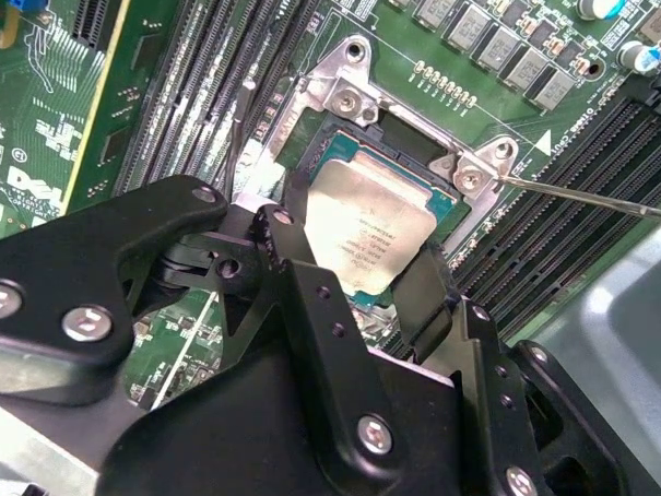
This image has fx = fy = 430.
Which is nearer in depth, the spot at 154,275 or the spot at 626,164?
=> Looks like the spot at 154,275.
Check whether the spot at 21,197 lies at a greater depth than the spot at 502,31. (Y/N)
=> Y.
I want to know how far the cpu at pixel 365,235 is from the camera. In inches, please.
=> 5.7 inches.
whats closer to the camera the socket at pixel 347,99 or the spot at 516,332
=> The socket at pixel 347,99 is closer.
